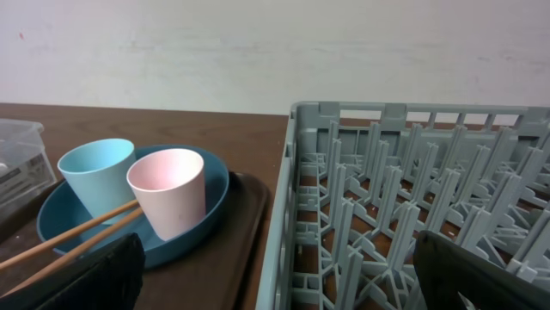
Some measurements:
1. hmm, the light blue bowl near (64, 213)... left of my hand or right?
Left.
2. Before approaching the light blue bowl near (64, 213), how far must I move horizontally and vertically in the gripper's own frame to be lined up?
23.7 centimetres left, then 12.1 centimetres down.
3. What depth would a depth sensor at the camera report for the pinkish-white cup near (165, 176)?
About 31.5 centimetres.
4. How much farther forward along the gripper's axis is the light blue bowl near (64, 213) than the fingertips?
About 18.3 centimetres.
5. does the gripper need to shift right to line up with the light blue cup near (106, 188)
No.
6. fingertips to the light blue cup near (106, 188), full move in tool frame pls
17.6 centimetres left, then 8.3 centimetres down, then 17.7 centimetres forward.
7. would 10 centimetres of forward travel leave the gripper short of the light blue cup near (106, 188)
Yes.
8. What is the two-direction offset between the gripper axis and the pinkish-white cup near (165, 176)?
12.2 centimetres left, then 8.3 centimetres down.
